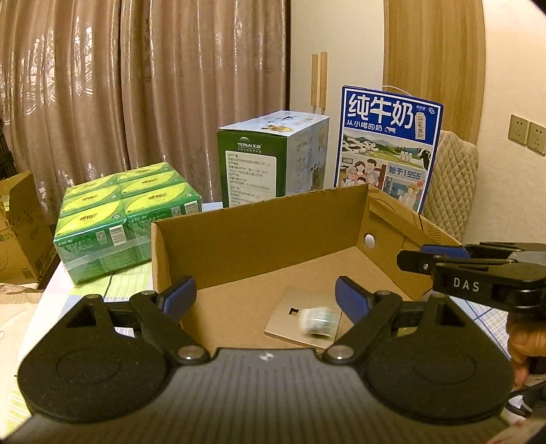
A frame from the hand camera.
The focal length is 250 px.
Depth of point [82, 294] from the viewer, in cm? 32.7
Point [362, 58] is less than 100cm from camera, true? Yes.
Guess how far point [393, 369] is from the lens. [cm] 4.9
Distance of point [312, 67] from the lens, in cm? 86.5
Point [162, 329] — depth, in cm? 6.9
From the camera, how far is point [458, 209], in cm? 70.0
